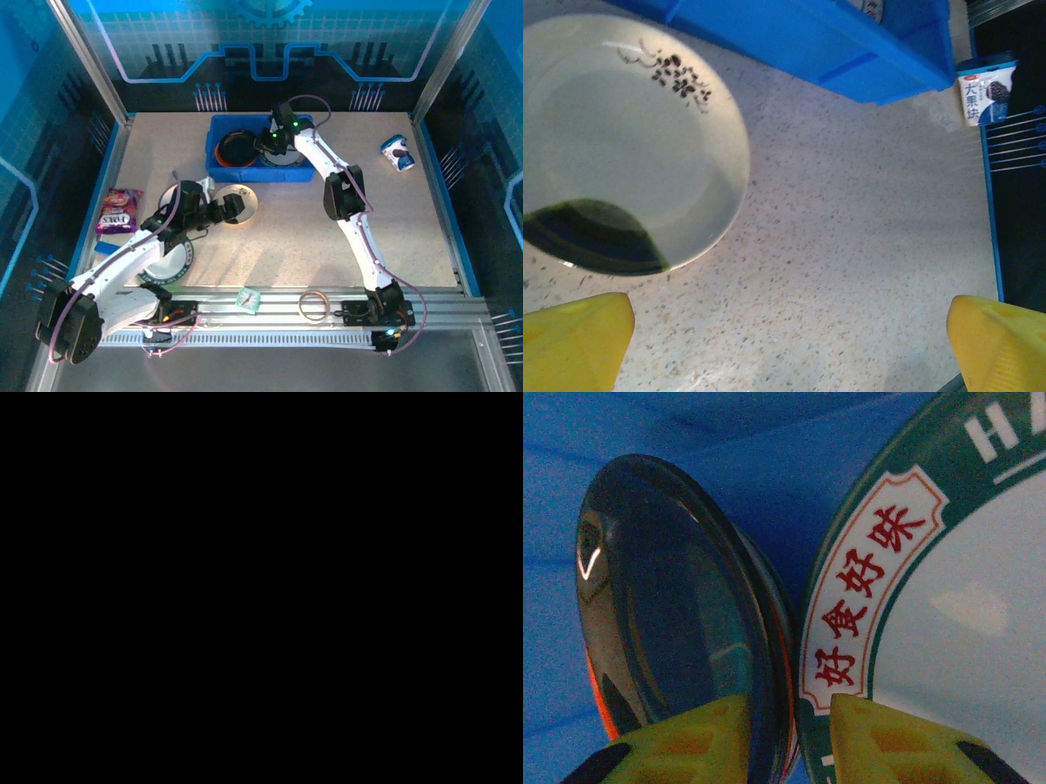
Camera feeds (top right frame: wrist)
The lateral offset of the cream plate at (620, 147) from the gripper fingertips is 10.3 cm to the left.
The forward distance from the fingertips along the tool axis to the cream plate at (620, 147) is 11.6 cm.
